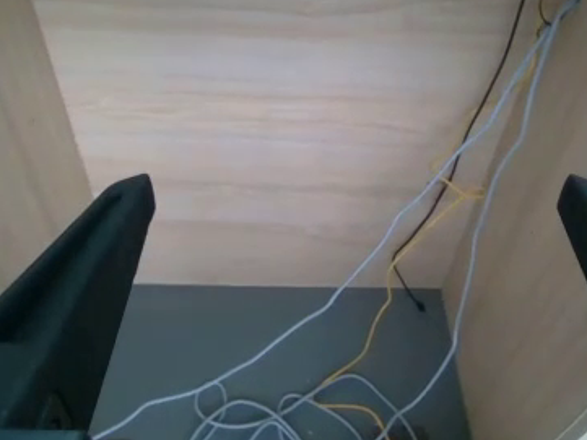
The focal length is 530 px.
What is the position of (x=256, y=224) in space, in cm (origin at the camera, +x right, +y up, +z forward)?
(-6.8, -1.3, 107.8)

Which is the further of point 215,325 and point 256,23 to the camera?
point 215,325

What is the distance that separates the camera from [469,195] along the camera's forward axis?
3.302ft

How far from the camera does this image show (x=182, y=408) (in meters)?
1.048

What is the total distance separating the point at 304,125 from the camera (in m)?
0.912

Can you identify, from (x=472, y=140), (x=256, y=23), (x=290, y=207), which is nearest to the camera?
(x=256, y=23)

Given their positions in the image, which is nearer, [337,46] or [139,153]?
[337,46]

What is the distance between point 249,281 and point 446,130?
1.770 feet

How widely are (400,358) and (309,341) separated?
0.188 m

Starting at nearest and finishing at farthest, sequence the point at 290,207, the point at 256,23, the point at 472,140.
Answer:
the point at 256,23 < the point at 472,140 < the point at 290,207

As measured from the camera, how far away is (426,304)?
46.94 inches

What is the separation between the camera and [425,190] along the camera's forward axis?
1008 mm

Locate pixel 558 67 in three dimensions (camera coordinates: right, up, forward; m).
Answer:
(0.368, 0.210, 0.743)

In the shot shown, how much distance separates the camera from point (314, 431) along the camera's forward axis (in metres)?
1.028

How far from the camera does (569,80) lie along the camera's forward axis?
72.0 cm

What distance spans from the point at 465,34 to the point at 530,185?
24.6cm

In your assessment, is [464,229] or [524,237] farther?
[464,229]

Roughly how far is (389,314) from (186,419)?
0.458 m

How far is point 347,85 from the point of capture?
85.6 centimetres

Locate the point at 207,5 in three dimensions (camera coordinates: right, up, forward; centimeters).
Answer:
(-11.6, 29.5, 77.0)

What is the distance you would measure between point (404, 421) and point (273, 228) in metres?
0.442

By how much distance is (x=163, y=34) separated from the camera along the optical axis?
0.801 m

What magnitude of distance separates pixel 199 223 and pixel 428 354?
0.533 metres
